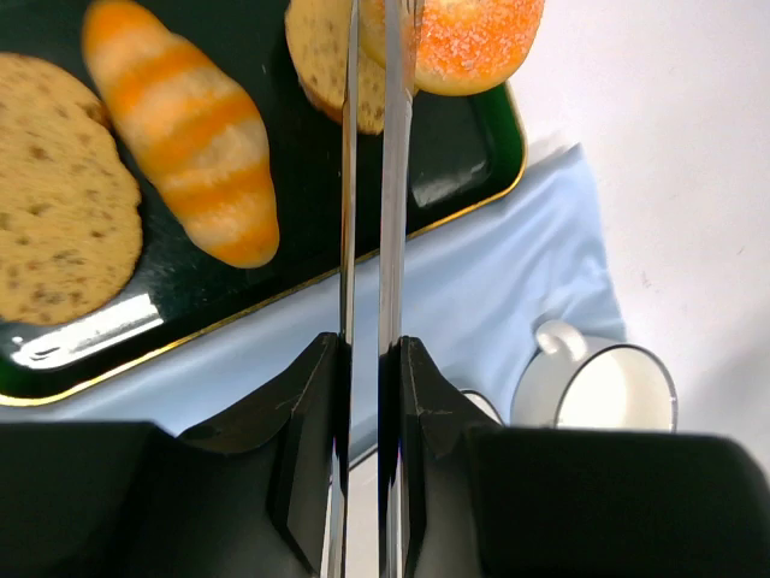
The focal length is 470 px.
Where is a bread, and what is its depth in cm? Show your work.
Position in the image: (70, 225)
Edges: (70, 75), (70, 319)
Size in pixels = 319 − 75 = 244 px
True size ≈ 10.4 cm
Distance = focal length × true size / size in pixels = 470 × 10.4 / 244 = 20.0 cm
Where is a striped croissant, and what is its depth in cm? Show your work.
Position in the image: (190, 127)
Edges: (138, 162), (242, 88)
Size in pixels = √((242 − 138)² + (162 − 88)²) = 128 px
True size ≈ 5.9 cm
Distance = focal length × true size / size in pixels = 470 × 5.9 / 128 = 21.7 cm
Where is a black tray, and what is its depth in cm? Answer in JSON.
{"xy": [469, 149], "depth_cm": 30.1}
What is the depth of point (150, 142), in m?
0.207
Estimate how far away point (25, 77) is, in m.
0.192
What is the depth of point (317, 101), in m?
0.247
